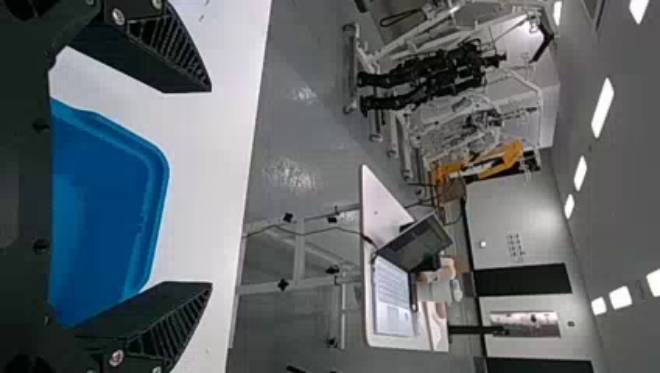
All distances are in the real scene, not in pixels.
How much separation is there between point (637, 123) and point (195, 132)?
200.39 inches

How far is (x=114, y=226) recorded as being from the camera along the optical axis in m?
0.291

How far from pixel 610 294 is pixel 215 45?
8032 mm

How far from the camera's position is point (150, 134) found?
0.391 meters

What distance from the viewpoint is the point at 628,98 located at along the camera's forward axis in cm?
399.8

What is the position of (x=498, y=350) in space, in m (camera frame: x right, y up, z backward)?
(4.152, -4.212, -8.509)

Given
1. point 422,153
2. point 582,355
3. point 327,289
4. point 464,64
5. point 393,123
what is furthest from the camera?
point 582,355

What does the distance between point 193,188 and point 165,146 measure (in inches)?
2.44

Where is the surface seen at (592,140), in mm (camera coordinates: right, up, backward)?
(4180, 723, -5448)

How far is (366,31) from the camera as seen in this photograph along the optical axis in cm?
408.5

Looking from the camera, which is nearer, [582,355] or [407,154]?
[407,154]

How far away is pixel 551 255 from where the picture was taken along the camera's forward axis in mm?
8344

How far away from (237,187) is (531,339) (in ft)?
32.660

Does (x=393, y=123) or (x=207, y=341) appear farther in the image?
(x=393, y=123)

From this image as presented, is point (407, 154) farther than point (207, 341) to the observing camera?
Yes

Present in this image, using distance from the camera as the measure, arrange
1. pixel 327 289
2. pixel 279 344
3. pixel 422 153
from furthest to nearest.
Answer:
pixel 422 153 → pixel 327 289 → pixel 279 344

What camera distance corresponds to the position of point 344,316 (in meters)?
2.164

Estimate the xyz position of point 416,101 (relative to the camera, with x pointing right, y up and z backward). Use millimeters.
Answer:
(794, 817, -3309)

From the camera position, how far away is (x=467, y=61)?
9.322 feet

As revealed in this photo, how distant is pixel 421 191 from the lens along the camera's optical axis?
17.126ft

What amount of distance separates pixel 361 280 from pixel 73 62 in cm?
87.3

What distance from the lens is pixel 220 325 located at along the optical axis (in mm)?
428

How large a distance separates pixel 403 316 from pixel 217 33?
3.639 ft
